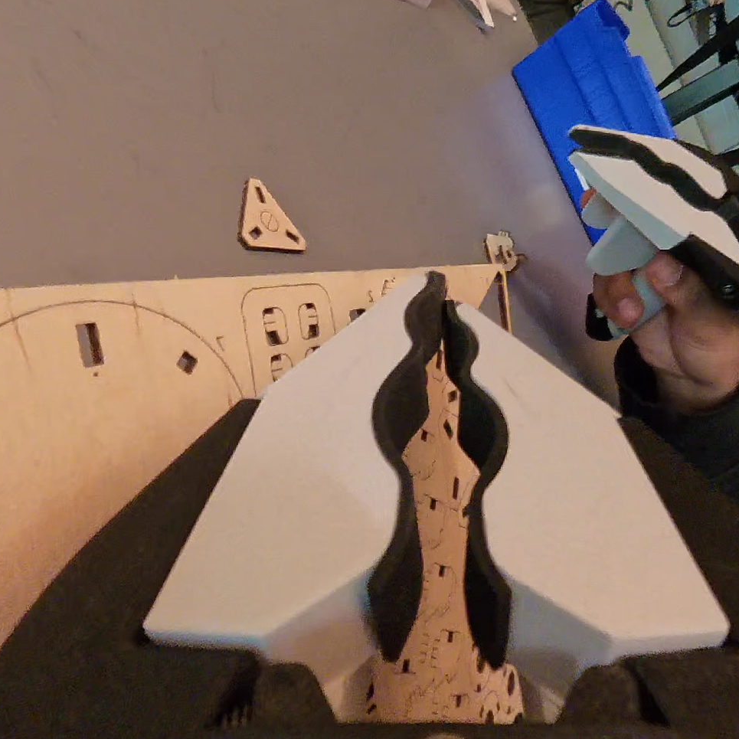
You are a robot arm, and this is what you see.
- Depth reading at the surface at x=568, y=243 in cm? Number only.
= 52.3
- Need the closer of the surface at x=286, y=67 and the surface at x=596, y=606 to the camera.
= surface at x=596, y=606
- I'm trying to figure out if the surface at x=333, y=53 or the surface at x=333, y=374 is closer to the camera. Which?
= surface at x=333, y=374
- Please identify which of the surface at x=518, y=707 and the surface at x=345, y=618 is nearest the camera.
= surface at x=345, y=618
